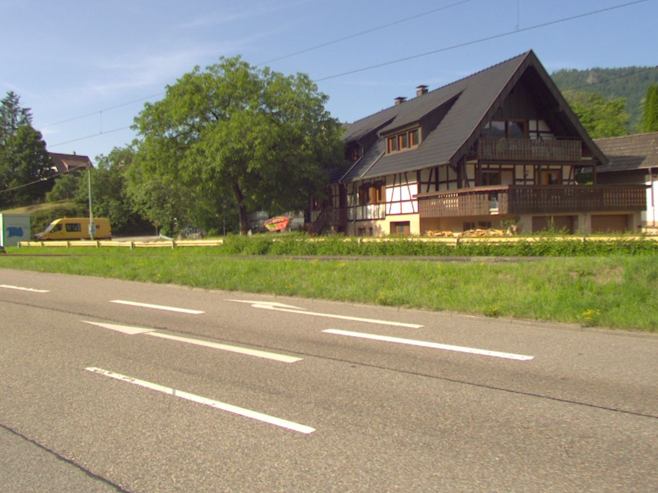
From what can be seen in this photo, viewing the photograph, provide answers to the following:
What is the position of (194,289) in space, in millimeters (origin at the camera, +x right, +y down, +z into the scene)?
(-2915, 898, 11979)

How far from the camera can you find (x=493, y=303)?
9378 millimetres

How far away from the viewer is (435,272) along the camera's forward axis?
11.2m

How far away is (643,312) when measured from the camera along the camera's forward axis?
8.24 meters

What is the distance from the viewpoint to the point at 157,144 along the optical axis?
35.7 meters

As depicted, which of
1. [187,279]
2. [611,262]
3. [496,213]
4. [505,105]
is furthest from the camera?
[505,105]

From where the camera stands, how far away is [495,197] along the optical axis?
96.9ft

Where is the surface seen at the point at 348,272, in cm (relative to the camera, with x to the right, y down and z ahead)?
(37, 53, 1192)

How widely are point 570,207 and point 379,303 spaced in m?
20.5

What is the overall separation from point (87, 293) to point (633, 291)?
989 cm

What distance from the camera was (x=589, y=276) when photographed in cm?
976

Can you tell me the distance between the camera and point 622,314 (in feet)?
27.5

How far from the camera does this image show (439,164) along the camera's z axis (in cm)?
3094

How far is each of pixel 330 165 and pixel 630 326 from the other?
3476 cm

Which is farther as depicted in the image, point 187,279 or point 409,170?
point 409,170

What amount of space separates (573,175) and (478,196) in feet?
30.6

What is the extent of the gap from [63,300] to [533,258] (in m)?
8.88

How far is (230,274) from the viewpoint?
1316 cm

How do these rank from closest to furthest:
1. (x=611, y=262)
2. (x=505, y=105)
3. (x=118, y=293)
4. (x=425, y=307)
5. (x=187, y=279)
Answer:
(x=425, y=307) → (x=611, y=262) → (x=118, y=293) → (x=187, y=279) → (x=505, y=105)

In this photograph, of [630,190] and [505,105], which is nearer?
[630,190]

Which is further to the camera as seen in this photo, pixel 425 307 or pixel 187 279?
pixel 187 279

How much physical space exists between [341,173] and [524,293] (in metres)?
28.9

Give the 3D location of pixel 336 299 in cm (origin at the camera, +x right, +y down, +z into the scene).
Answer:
(12, 94, 1040)
